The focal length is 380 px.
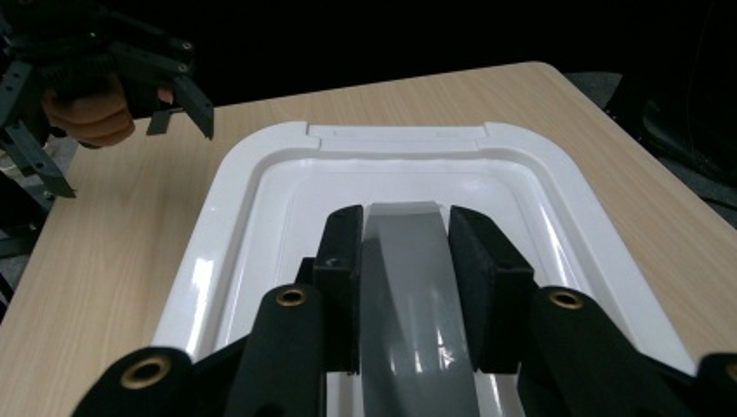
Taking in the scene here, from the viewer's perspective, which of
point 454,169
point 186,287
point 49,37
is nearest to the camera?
point 186,287

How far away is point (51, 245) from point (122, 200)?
0.221 feet

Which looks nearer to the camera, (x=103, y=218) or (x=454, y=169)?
(x=454, y=169)

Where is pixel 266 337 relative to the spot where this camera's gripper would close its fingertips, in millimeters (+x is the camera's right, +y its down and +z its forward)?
(-25, 12, -53)

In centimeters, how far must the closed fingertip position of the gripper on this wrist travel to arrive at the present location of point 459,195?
7.0

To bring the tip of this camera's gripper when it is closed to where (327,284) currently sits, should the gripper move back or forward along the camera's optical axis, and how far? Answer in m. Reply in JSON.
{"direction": "back", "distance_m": 0.038}

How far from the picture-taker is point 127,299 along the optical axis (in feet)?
0.969

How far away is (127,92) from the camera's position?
26.6cm

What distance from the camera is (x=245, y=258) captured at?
0.142 m

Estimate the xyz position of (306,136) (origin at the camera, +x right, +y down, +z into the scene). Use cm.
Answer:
(-3.0, -3.6, 18.6)

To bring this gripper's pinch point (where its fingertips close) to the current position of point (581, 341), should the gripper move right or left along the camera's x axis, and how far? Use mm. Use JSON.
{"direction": "right", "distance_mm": 24}

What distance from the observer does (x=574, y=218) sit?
15.3cm

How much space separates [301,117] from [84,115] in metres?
0.229

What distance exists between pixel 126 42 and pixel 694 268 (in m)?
0.461

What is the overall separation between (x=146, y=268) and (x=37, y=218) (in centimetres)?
125.7

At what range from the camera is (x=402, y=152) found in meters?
0.183

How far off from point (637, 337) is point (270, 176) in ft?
0.490

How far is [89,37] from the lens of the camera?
23.9 cm

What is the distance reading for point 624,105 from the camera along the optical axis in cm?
137.0

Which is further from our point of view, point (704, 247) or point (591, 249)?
point (704, 247)

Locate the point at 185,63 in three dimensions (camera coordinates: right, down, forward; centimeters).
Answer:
(-12.8, -10.3, 26.3)

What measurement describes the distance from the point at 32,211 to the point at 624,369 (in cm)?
159.6

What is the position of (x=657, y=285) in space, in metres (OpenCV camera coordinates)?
(0.229, 0.060, 0.295)

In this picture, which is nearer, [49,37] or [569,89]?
[49,37]

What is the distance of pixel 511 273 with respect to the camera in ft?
0.237

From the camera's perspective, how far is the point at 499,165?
18.6cm

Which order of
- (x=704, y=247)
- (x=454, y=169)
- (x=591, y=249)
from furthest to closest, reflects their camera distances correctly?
(x=704, y=247), (x=454, y=169), (x=591, y=249)
